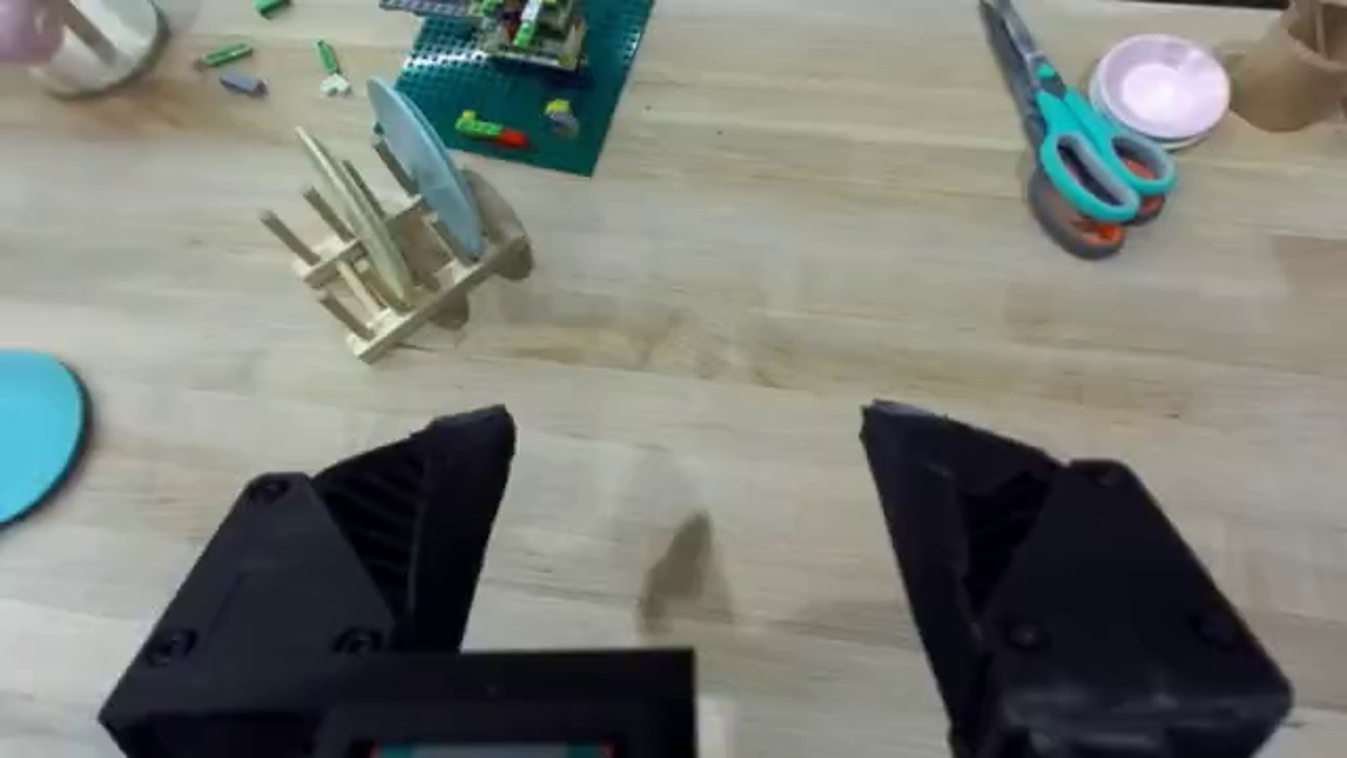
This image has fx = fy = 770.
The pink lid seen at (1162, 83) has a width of 80 mm.
